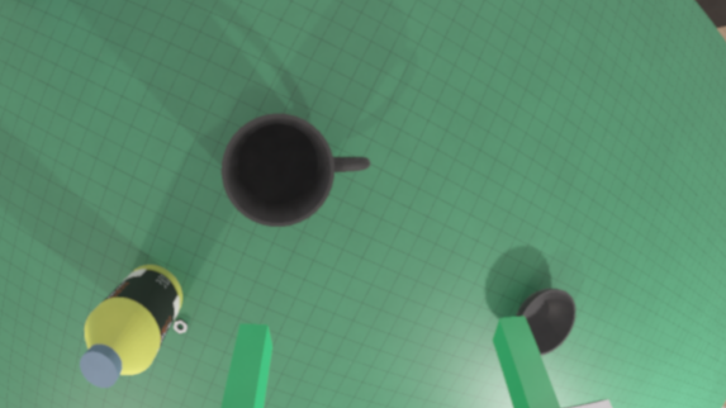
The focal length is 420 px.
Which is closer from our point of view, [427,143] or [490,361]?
[427,143]

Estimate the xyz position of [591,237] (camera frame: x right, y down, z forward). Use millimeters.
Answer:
(299, 45, 496)

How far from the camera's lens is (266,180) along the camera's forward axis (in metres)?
0.400

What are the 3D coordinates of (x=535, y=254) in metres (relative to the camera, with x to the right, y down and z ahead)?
(0.209, 0.061, 0.480)

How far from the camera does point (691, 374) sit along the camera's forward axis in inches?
24.20

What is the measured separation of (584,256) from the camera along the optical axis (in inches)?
19.60

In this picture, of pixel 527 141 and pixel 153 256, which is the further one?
pixel 527 141

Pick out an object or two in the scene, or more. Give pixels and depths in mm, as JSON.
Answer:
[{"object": "bottle", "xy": [129, 325], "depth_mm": 278}, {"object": "mug", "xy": [281, 170], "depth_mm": 402}, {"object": "bowl", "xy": [549, 317], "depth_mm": 493}, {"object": "nut", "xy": [183, 322], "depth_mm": 400}]

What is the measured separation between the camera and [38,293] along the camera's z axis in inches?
14.46

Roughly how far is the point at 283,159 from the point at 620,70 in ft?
1.472

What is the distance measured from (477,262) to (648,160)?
12.05 inches

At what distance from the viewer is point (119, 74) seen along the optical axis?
0.358 metres

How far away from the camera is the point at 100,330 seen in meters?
0.264

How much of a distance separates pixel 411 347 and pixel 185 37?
0.413 m

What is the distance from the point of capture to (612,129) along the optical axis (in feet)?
1.577

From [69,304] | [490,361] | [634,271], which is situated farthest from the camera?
[634,271]

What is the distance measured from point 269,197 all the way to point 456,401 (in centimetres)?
34.5

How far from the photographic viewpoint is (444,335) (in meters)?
0.470
